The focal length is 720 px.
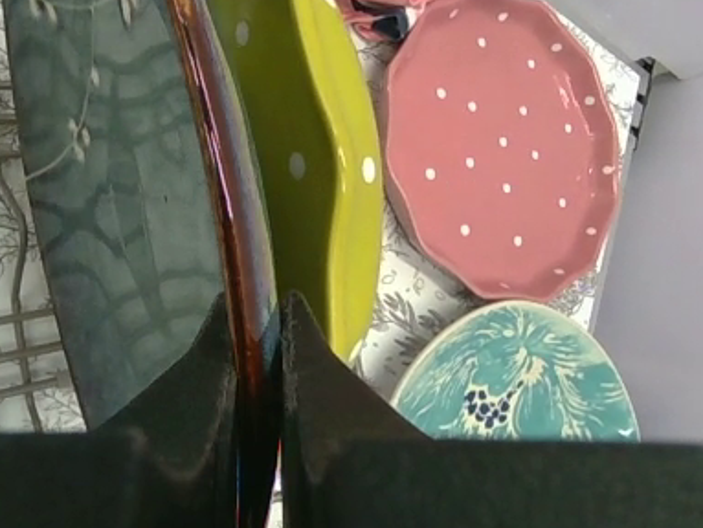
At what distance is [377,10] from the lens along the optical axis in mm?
393

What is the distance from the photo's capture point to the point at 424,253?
41.3 centimetres

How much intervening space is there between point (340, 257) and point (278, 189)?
0.098 feet

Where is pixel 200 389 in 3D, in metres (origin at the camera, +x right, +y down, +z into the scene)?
(-0.019, 0.016, 0.092)

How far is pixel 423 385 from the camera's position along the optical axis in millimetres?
402

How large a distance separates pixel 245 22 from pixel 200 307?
0.088 meters

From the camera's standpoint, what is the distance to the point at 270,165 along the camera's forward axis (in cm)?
19.3

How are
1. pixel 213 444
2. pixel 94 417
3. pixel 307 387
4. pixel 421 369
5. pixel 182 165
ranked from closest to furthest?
1. pixel 213 444
2. pixel 307 387
3. pixel 182 165
4. pixel 94 417
5. pixel 421 369

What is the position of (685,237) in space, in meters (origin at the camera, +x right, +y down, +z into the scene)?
(0.237, -0.020, 0.541)

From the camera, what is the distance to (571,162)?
0.495 metres

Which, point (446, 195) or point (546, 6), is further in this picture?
point (546, 6)

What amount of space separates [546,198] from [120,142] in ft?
1.153

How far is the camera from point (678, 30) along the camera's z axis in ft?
1.786

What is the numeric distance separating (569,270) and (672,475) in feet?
1.498

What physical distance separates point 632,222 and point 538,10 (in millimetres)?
196

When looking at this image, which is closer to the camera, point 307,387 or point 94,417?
point 307,387

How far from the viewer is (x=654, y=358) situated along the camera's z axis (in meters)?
0.523

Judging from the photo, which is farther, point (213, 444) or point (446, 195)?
point (446, 195)

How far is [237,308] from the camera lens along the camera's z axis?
0.106m

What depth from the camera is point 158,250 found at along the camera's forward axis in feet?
0.569

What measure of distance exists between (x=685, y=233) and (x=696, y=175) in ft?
0.157

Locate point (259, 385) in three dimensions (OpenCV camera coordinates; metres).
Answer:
(-0.014, 0.018, 0.106)

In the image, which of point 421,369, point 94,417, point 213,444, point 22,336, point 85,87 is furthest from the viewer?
point 421,369
